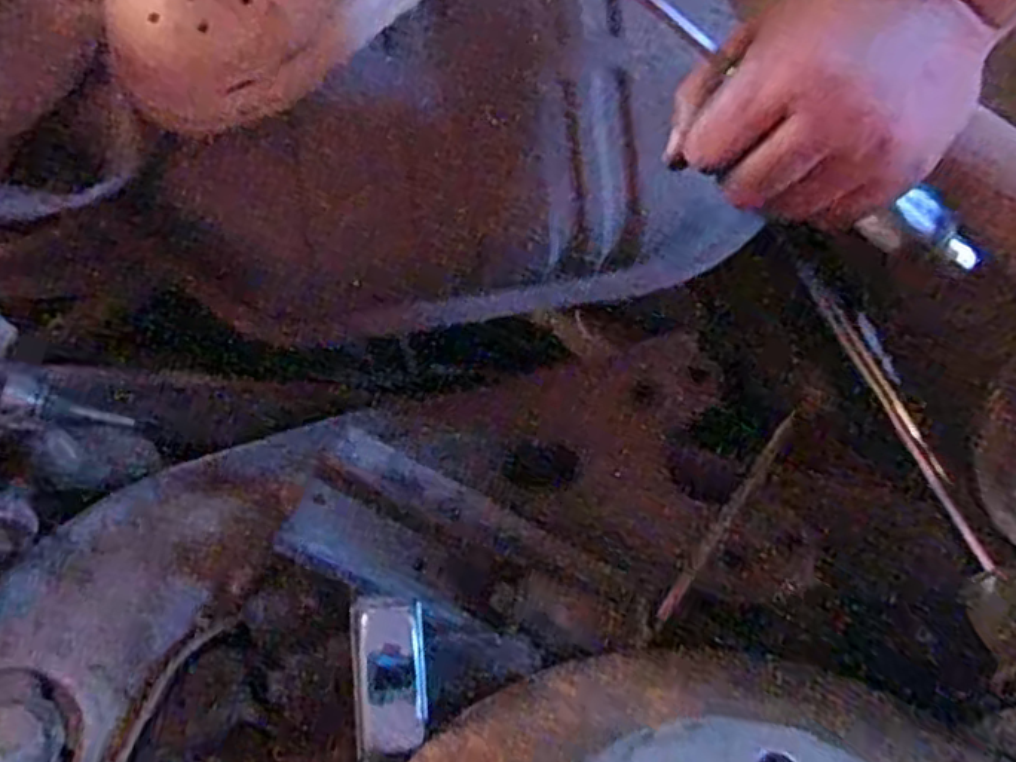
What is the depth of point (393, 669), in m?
0.422
